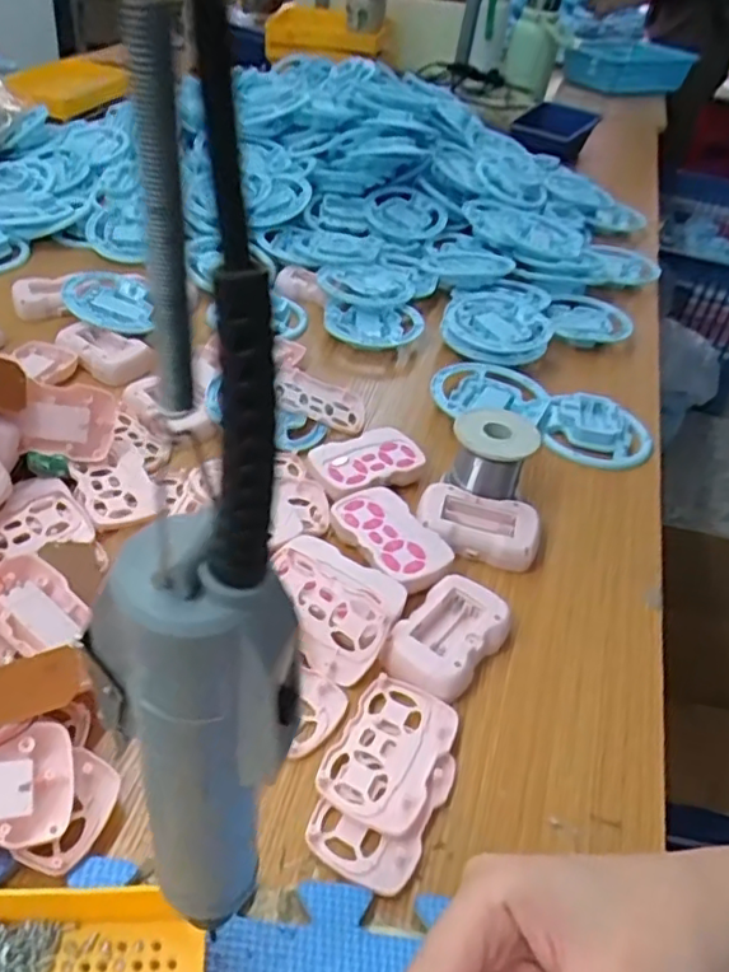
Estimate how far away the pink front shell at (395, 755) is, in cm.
39.5
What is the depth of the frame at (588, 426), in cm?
64.4
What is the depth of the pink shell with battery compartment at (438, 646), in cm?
45.0
